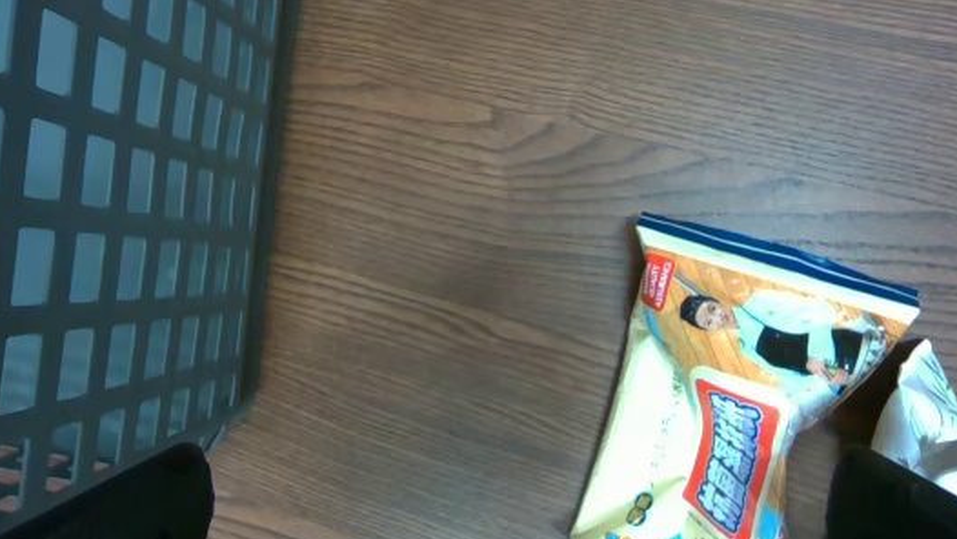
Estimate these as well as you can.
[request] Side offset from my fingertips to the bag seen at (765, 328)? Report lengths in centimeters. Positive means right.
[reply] 12.5
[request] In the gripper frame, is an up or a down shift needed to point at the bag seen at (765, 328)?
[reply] down
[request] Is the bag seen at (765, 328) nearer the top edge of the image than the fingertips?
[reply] yes
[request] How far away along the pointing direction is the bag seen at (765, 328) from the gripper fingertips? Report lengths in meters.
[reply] 0.174
